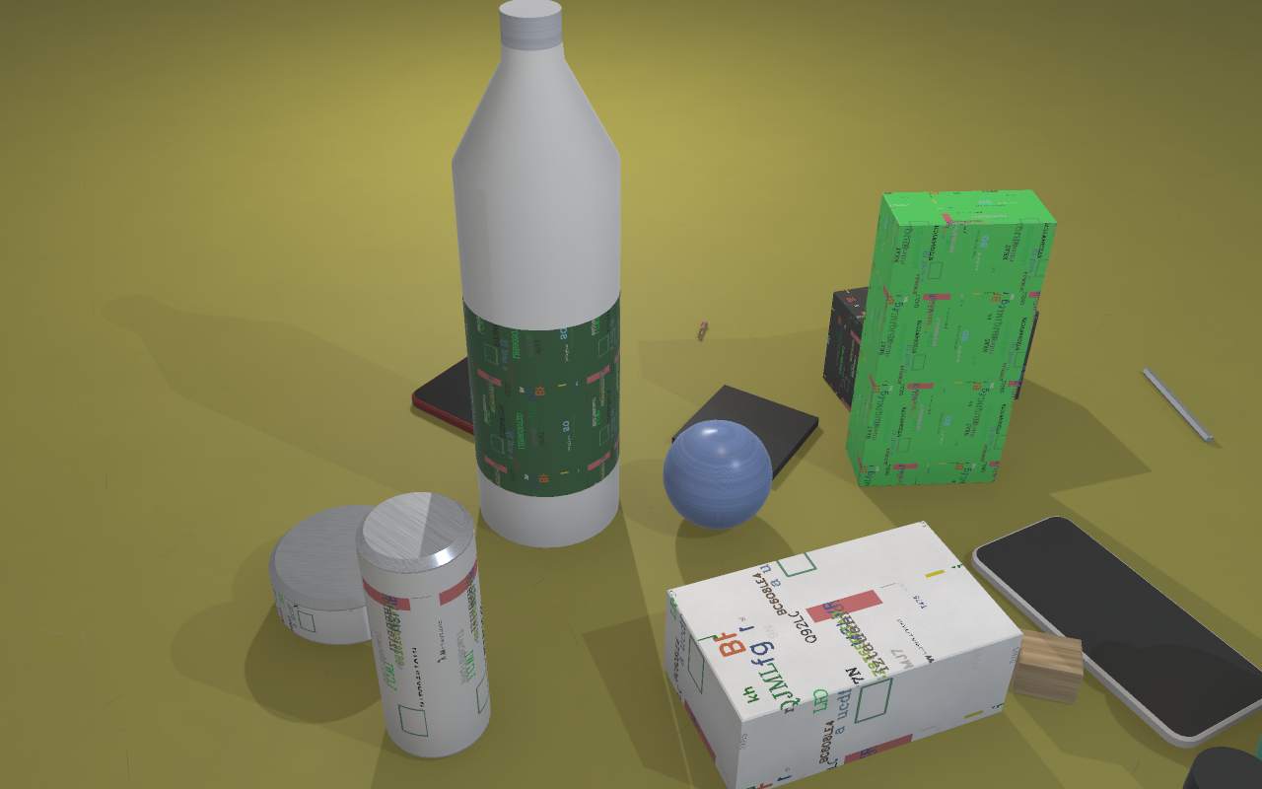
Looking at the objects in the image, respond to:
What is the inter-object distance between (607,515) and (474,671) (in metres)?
0.180

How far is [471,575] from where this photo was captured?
0.535m

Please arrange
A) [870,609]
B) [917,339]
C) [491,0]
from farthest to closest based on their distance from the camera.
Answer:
[491,0]
[917,339]
[870,609]

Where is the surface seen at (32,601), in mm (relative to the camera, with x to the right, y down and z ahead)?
(-342, 118, 672)

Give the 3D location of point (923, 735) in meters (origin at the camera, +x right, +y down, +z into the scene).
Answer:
(0.148, 0.173, 0.597)

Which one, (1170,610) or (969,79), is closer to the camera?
(1170,610)

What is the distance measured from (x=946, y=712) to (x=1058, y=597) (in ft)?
0.402

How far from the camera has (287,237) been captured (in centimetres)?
103.3

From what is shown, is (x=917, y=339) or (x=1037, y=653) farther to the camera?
(x=917, y=339)

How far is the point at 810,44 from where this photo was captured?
145.8 centimetres

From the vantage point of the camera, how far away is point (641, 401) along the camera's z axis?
836 mm

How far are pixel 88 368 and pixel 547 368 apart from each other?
420 mm

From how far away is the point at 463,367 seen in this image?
0.855 m

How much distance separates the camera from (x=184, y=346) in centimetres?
88.9

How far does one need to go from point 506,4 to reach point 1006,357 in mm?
359

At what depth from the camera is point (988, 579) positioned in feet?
2.261

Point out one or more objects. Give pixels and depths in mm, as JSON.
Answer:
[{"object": "ball", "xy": [717, 474], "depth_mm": 685}, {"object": "can", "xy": [426, 621], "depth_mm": 527}]

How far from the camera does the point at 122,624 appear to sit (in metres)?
0.658
